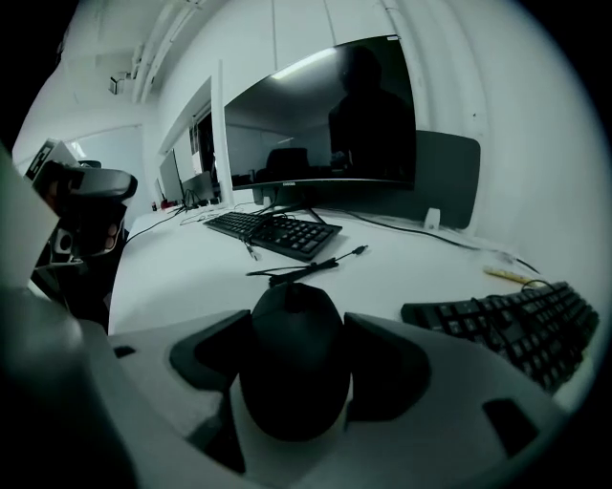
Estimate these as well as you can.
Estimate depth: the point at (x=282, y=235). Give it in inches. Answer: 10.7
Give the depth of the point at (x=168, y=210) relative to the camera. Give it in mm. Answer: 1142
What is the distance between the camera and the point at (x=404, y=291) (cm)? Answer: 15.5
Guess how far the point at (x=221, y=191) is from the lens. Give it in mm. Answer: 899
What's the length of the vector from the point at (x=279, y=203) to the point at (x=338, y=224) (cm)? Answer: 31.3
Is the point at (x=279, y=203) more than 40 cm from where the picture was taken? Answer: Yes.
